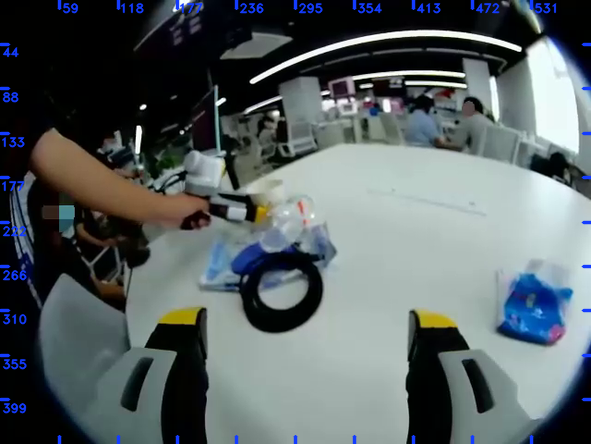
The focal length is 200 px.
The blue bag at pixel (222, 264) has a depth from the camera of 0.302 m.
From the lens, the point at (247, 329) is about 0.198 m away.
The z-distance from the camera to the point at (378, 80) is 2.446 m.
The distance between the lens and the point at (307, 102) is 4.787 m.
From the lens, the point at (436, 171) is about 0.488 m away.
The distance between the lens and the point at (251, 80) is 4.322 m.
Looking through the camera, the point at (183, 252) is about 0.377 m away.
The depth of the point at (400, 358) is 0.135 m.
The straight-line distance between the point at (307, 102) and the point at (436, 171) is 5.436 m.
